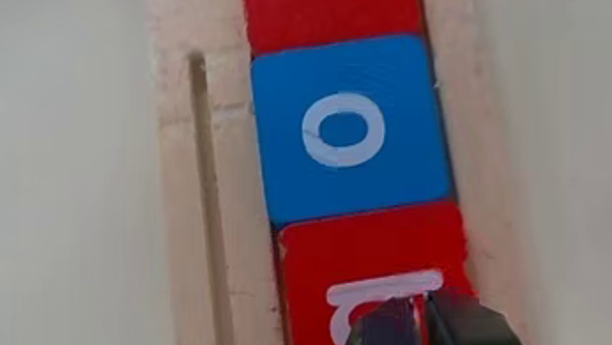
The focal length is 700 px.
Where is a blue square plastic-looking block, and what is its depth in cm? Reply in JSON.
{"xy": [349, 121], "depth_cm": 11.9}
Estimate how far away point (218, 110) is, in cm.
12.3
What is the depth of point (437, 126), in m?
0.120
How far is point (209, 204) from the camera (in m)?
0.122
